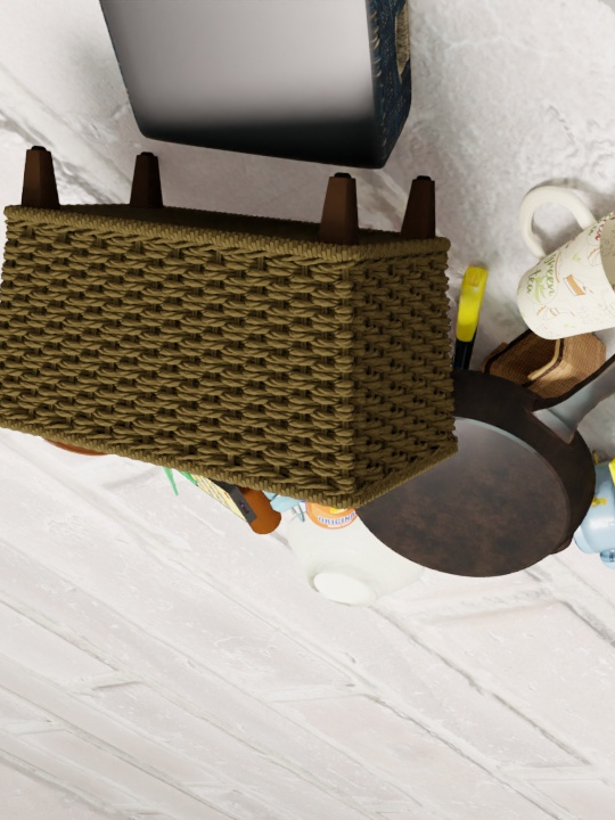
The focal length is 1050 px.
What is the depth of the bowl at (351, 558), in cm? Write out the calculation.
Opposite edges: (289, 519), (387, 595)
Actual size ≈ 15.2 cm
Apparent size = √((387 - 289)² + (595 - 519)²) = 124 px
Depth = focal length · actual size / apparent size = 1050 · 15.2 / 124 = 128.7 cm
